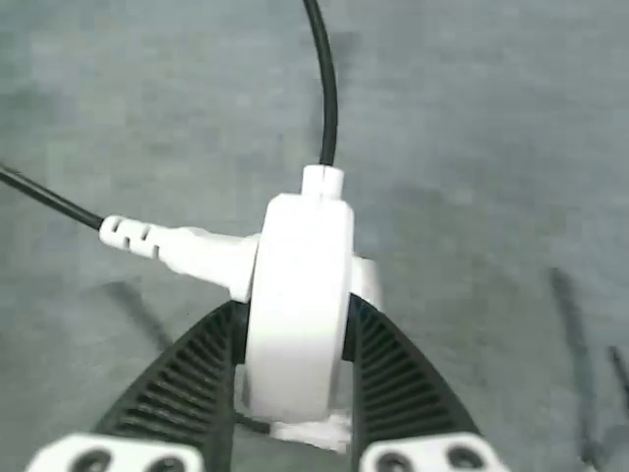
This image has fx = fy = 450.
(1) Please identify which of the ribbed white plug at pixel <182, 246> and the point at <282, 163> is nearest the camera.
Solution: ribbed white plug at pixel <182, 246>
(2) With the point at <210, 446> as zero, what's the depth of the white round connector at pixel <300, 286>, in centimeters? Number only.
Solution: 3.9
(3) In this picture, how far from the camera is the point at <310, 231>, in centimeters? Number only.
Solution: 12.2
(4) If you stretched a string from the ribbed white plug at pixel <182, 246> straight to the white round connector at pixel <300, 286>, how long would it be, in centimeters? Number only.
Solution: 3.9
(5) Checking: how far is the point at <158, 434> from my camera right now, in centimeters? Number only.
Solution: 8.0
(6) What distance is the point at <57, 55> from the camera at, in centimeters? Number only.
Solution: 25.1
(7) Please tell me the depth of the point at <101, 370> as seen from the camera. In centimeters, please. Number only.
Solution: 24.7
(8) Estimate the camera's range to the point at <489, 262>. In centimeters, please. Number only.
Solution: 28.6
